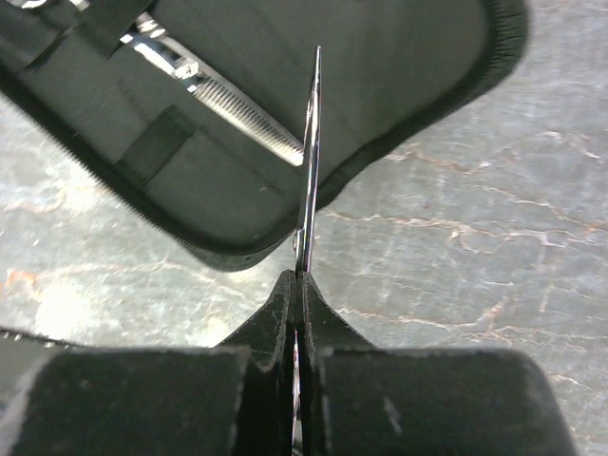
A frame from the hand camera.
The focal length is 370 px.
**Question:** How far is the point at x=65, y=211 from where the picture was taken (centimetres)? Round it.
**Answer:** 20 cm

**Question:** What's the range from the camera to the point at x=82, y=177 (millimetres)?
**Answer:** 190 mm

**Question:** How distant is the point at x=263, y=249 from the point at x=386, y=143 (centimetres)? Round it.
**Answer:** 9 cm

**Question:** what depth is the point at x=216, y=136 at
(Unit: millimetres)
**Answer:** 187 mm

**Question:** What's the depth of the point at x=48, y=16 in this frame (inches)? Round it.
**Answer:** 6 in

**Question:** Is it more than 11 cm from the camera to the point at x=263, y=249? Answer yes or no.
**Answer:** Yes

